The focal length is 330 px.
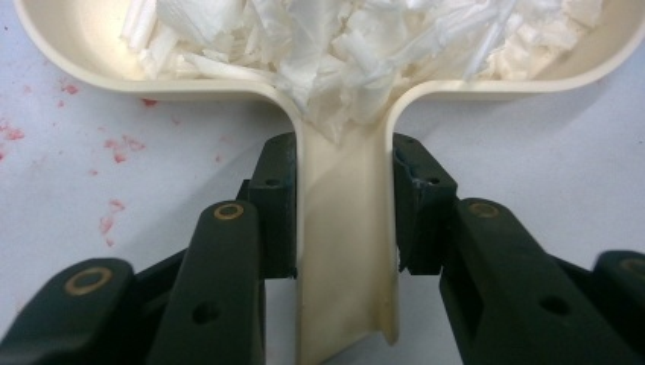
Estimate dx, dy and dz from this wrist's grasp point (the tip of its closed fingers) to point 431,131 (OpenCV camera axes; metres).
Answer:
(0.032, -0.013, 0.004)

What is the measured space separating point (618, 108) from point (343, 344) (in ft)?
0.40

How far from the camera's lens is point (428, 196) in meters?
0.08

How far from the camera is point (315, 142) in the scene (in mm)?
99

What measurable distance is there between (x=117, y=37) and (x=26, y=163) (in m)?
0.05

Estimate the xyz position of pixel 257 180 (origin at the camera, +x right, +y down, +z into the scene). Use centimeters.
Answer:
(-1.5, -0.1, 7.6)

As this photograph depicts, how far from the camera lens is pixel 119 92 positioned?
0.09 meters

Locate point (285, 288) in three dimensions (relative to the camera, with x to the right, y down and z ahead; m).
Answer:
(-0.013, 0.035, 0.110)

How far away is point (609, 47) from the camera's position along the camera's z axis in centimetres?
9.6

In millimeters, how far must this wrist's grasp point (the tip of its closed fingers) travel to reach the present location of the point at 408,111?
31

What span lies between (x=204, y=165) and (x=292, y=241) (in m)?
0.05

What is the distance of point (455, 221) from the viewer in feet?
0.24

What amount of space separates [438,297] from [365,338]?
30mm

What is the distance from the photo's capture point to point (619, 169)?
113 mm

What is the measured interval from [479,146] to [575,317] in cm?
7.3

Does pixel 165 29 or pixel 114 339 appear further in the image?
pixel 165 29

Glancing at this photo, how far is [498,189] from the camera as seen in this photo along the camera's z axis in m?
0.11

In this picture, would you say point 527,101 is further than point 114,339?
Yes

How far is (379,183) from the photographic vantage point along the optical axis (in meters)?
0.10

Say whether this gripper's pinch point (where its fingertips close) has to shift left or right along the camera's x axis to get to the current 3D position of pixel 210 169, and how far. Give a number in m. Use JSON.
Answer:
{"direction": "left", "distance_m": 0.042}

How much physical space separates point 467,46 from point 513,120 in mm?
35

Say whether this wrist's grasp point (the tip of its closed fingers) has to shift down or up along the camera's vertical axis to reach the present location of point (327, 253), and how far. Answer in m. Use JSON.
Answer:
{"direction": "down", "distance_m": 0.025}

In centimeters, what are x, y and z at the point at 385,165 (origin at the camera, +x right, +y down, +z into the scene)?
(1.8, -0.5, 9.3)

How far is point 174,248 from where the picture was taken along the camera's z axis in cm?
11.0
